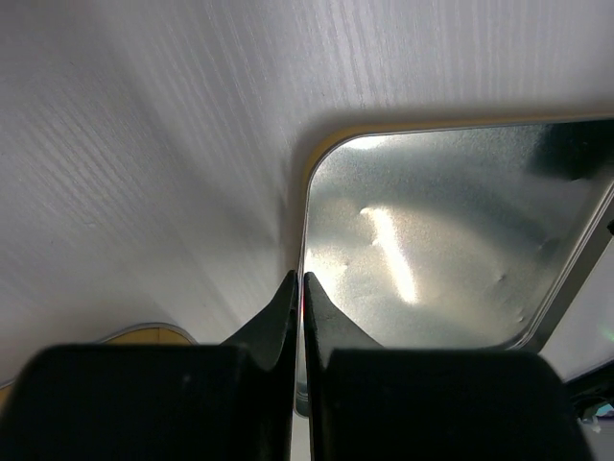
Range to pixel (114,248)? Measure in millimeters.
140 millimeters

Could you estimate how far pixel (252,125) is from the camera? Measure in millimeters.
128 millimeters

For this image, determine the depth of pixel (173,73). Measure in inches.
4.4 inches

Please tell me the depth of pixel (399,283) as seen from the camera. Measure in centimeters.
19.8 centimeters

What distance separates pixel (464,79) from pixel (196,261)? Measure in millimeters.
126 millimeters

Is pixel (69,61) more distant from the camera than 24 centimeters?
Nope

